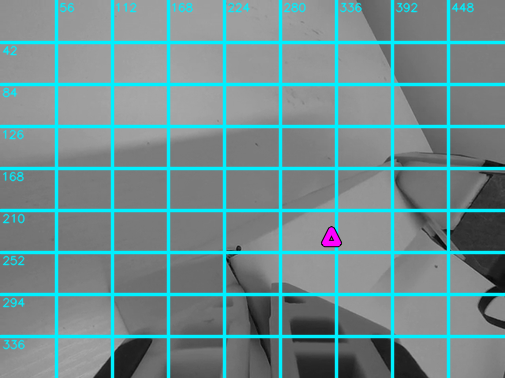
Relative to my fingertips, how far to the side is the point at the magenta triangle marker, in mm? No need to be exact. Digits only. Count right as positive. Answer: +29
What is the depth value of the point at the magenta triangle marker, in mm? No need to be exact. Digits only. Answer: 117
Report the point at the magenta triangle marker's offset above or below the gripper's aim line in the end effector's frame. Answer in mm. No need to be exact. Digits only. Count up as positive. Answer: +4
